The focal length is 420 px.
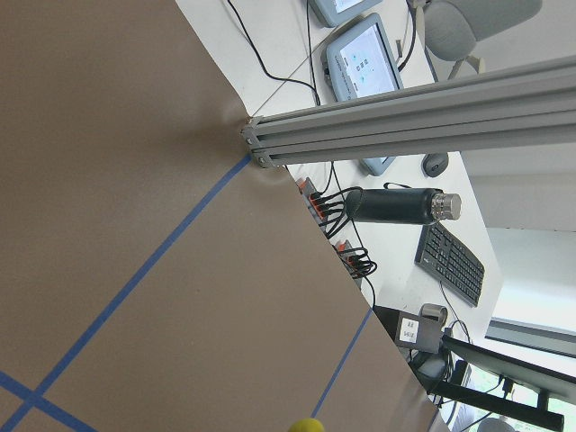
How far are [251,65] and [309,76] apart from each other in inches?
5.66

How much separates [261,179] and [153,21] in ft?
0.770

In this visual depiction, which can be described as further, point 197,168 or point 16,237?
point 197,168

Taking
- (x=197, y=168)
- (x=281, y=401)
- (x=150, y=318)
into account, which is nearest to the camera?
(x=150, y=318)

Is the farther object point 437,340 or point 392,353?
point 437,340

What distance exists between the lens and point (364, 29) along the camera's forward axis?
0.873 metres

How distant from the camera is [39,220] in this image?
39.5 centimetres

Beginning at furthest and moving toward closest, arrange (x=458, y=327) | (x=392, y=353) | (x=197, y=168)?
1. (x=458, y=327)
2. (x=392, y=353)
3. (x=197, y=168)

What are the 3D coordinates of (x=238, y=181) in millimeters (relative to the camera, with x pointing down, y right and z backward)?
(-49, -66, -560)

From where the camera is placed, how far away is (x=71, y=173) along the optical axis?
0.413m

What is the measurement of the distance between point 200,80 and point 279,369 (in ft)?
1.389

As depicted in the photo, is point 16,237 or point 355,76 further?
point 355,76

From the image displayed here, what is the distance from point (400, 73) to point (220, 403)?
2.790 ft

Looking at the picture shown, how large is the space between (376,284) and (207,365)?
1.809ft

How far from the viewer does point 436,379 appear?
1.129 m

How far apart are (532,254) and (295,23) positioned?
2085 mm

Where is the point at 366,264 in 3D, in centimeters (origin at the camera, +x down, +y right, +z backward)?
(9.6, 16.3, -86.4)

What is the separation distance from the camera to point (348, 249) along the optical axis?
838mm

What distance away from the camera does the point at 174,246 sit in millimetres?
496

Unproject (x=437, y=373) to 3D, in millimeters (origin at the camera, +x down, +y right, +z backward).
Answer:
(425, 407, -1136)

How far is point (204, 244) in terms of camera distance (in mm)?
527

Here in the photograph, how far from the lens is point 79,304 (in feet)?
1.387

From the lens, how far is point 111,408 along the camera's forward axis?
17.71 inches
